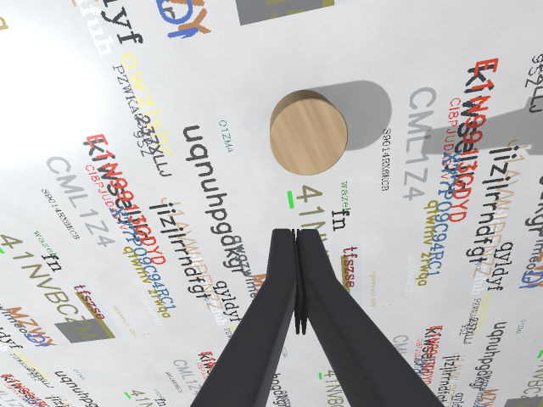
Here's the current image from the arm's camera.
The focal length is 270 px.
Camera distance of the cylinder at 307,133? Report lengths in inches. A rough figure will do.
6 in.
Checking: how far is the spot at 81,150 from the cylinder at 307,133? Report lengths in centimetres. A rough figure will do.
16 cm.
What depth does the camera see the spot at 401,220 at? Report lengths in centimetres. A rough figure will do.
22 cm.
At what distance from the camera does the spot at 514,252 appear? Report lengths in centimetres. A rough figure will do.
24 cm.
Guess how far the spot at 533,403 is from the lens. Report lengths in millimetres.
377 mm.
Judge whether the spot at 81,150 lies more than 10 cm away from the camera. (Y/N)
Y.
